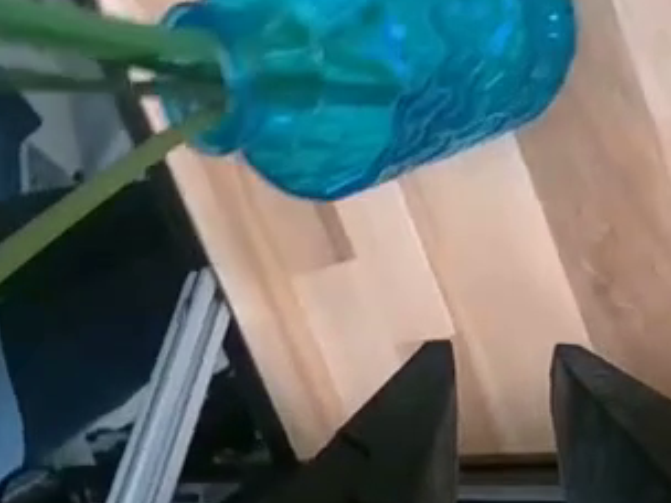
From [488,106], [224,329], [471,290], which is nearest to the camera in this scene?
[488,106]

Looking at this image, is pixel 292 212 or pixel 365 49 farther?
pixel 292 212

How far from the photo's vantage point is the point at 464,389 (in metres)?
0.274

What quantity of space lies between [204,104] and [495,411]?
6.91 inches

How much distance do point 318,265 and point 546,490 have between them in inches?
5.09

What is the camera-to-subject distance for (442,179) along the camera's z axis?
0.816 ft

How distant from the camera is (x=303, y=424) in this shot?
1.157 feet

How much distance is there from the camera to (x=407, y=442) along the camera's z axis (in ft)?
0.237

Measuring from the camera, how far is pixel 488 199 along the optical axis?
238mm

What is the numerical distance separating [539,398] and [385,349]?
71mm

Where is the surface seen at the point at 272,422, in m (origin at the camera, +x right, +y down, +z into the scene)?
(-0.030, 0.085, 0.366)

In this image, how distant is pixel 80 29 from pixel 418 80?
0.067m

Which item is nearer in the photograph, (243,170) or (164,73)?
(164,73)

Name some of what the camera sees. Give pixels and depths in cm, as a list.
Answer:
- blue vase [378, 49]: 14.7 cm

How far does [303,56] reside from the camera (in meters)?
0.146

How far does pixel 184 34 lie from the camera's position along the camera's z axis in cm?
13.6

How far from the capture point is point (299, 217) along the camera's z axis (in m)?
0.305

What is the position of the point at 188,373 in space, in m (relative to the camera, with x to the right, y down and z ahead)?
(-0.066, 0.057, 0.346)
